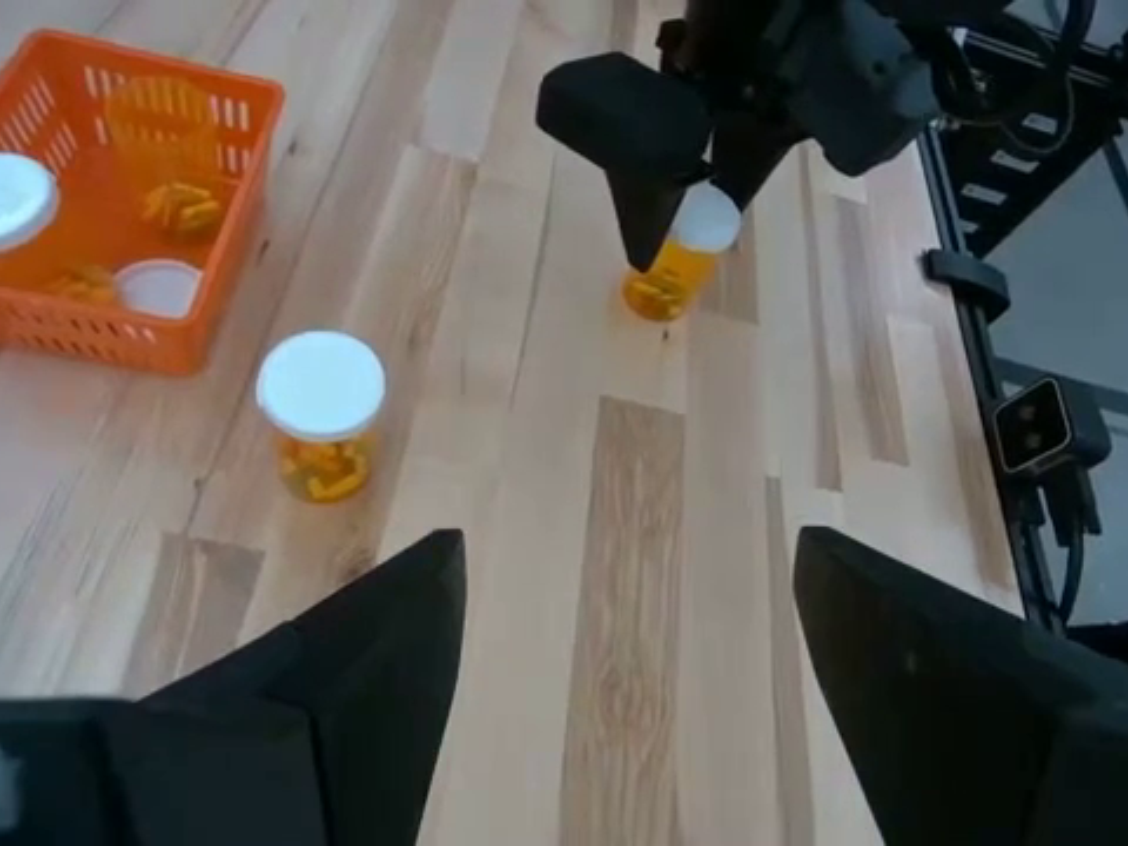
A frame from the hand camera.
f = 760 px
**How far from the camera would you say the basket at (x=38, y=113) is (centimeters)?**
34.4cm

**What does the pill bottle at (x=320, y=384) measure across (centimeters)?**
3.7cm

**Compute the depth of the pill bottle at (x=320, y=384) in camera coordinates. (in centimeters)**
27.7cm

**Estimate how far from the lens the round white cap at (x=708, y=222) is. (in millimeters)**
376mm

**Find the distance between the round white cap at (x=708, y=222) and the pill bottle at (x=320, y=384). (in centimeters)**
20.6cm

